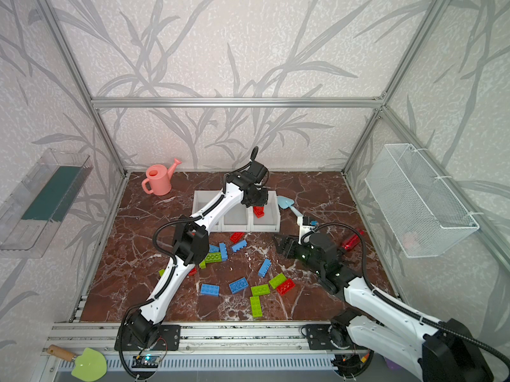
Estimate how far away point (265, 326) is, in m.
0.782
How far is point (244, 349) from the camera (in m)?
0.742
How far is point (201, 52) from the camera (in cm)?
83.9
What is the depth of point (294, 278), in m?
0.877
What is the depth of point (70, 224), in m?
0.876
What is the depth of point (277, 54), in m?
0.846
